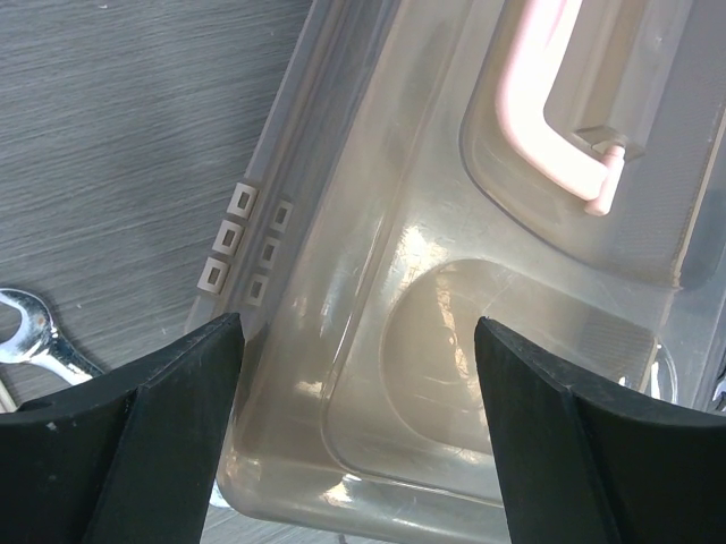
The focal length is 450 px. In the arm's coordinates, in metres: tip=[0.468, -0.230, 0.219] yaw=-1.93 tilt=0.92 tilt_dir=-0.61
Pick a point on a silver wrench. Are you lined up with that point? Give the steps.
Silver wrench: at (39, 345)
Spot straight below the gripper: (277, 295)
Offset right in the image ~ -0.154 m
Offset up in the image ~ -0.032 m
Image right, in the arm's axes = (cos(yaw), sin(yaw)) = (cos(-1.93), sin(-1.93)) = (-0.352, -0.936)
Image up, in the arm's axes = (-sin(yaw), cos(yaw)) = (0.936, -0.352)
Move = offset right * image right + offset up * image up = -0.154 * (-0.352, -0.936) + (-0.032) * (0.936, -0.352) = (0.024, 0.155) m
Goal = tip + move = (0.468, -0.230) + (0.024, 0.155) = (0.492, -0.075) m
Length of the move = sqrt(0.024**2 + 0.155**2) = 0.157 m
Lined up (within 0.02 m)? 0.157 >= 0.02, so no
